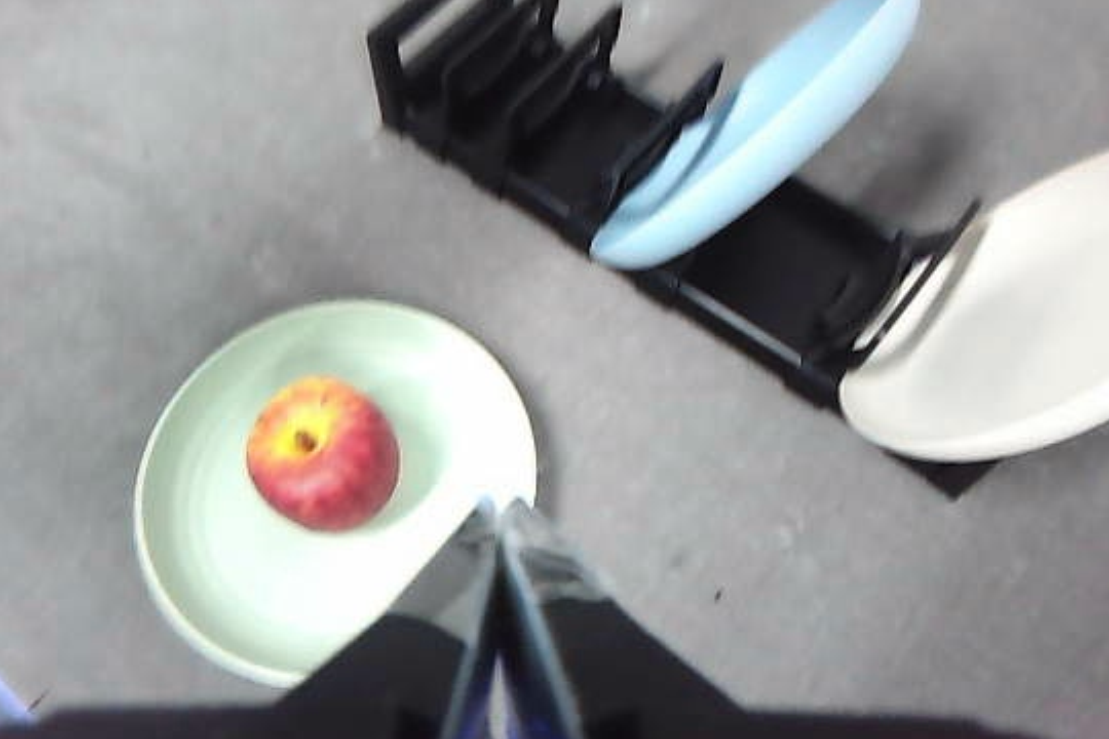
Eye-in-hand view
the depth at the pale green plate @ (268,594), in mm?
454 mm
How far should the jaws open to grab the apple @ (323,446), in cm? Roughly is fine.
7 cm
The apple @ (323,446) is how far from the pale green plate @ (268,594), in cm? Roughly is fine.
9 cm
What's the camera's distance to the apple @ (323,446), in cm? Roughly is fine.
42 cm
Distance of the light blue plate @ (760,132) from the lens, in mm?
376 mm
